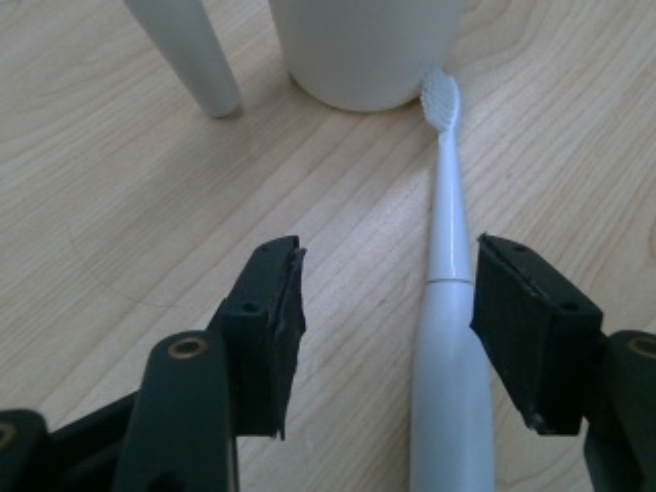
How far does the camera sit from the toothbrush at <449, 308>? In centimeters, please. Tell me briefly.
The range from the camera to the toothbrush at <449, 308> is 14.4 centimeters.
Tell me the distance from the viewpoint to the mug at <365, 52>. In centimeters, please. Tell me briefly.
The camera is separated from the mug at <365, 52> by 14.6 centimeters.
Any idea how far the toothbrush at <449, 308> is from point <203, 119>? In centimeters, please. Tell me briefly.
Taking depth into account, the toothbrush at <449, 308> and point <203, 119> are 12.5 centimeters apart.
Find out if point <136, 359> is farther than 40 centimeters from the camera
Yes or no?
no
